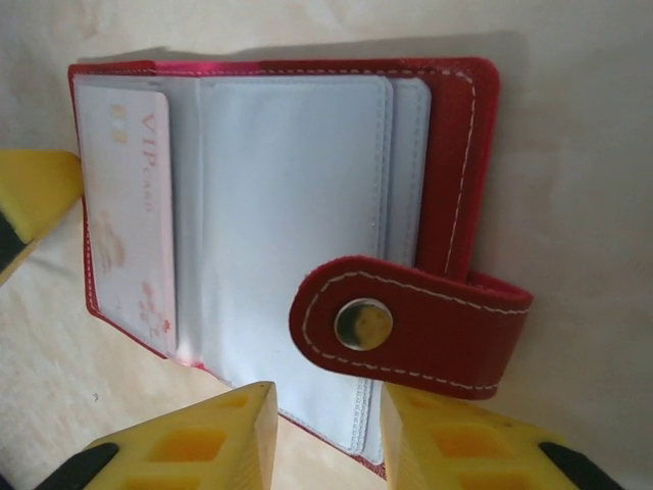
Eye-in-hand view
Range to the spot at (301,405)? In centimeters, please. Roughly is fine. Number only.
11
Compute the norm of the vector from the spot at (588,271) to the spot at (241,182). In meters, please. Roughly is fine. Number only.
0.08
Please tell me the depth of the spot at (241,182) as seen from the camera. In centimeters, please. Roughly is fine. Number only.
11
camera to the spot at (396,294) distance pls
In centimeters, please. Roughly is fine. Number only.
7
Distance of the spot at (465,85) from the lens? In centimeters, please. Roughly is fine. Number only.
7
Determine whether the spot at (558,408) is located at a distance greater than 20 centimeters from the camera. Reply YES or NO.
NO
